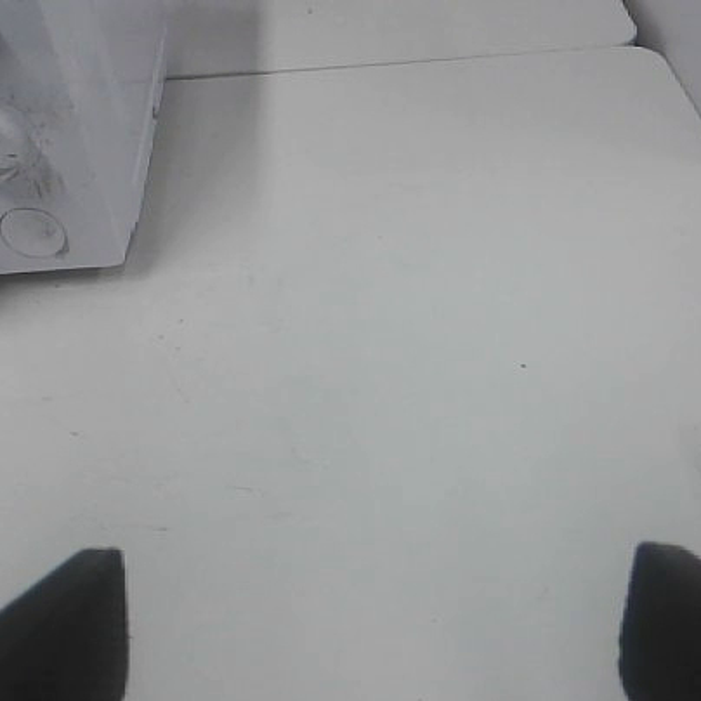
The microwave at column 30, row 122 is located 40.9 centimetres from the end effector's fingertips.
